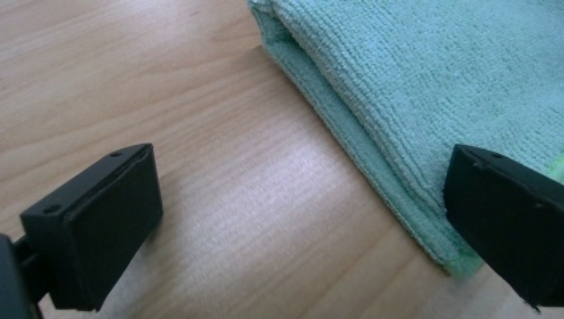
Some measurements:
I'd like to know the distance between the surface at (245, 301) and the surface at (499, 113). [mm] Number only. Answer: 100
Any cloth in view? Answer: Yep
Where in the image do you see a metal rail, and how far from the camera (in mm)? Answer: Not in this picture
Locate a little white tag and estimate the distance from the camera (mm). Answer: No little white tag in this image
